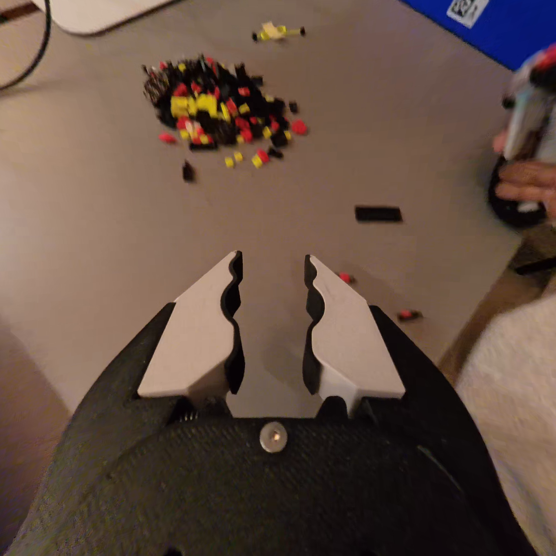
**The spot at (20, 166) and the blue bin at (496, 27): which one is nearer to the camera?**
spot at (20, 166)

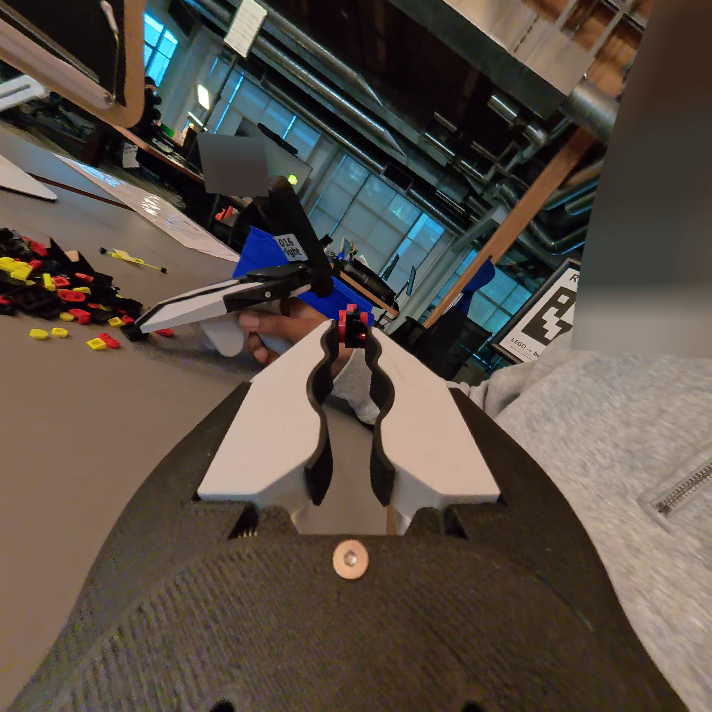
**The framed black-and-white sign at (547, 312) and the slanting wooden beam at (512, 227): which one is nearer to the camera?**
framed black-and-white sign

